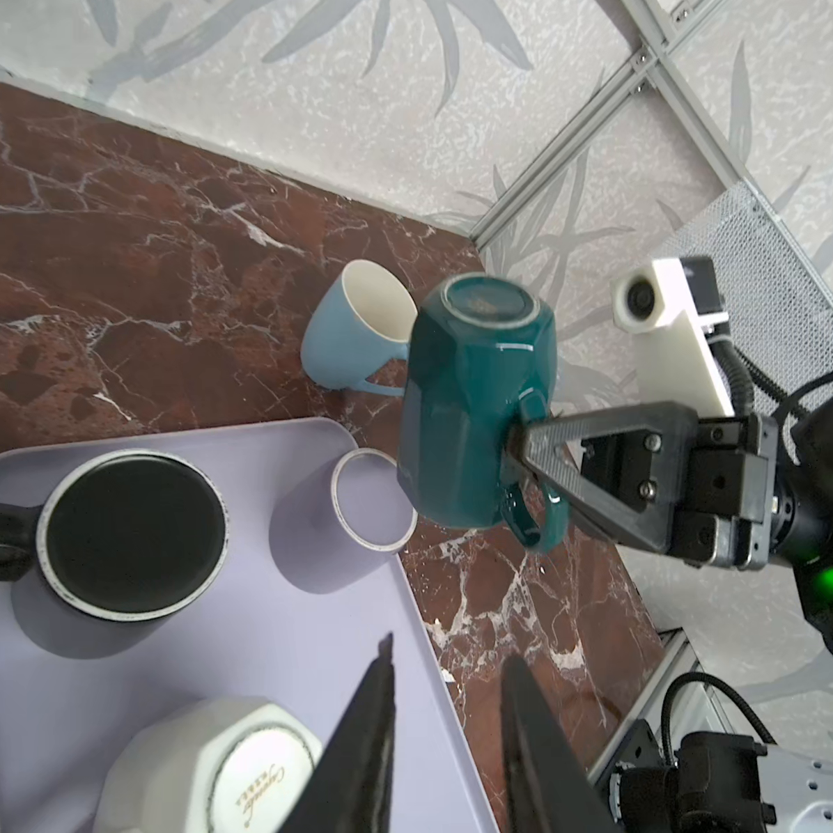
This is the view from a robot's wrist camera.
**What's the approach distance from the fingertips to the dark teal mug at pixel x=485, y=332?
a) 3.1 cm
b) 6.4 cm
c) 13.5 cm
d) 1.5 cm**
c

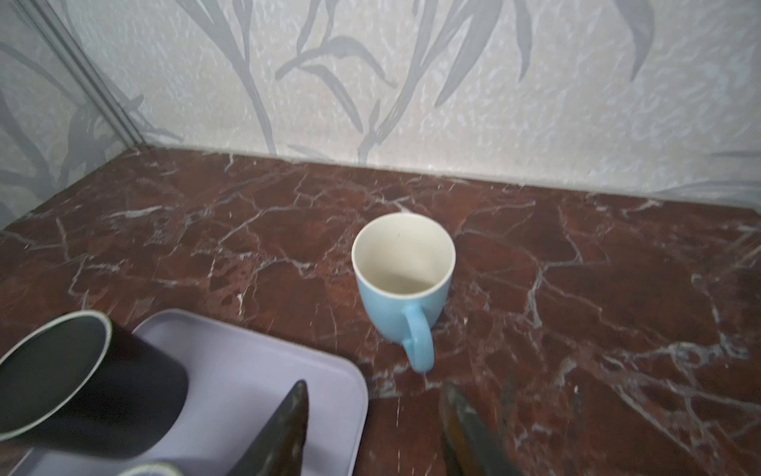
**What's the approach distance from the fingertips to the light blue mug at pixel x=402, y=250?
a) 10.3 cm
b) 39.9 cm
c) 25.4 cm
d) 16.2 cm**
d

